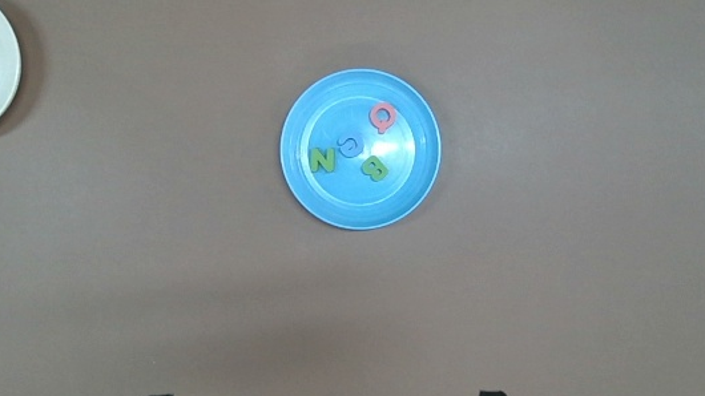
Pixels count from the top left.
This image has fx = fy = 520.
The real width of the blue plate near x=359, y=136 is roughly 19.7 cm.
